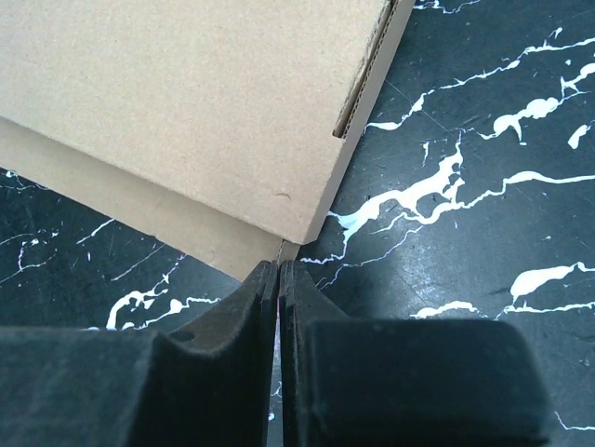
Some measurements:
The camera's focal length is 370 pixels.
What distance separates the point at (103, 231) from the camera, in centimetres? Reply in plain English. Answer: The point at (103, 231) appears at a camera distance of 19.5 cm.
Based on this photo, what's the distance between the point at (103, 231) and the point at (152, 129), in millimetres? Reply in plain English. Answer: Taking depth into account, the point at (103, 231) and the point at (152, 129) are 77 mm apart.
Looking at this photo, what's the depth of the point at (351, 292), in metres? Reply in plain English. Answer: From where the picture was taken, the point at (351, 292) is about 0.168 m away.
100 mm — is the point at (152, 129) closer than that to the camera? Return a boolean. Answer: false
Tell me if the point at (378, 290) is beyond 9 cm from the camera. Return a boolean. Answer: true
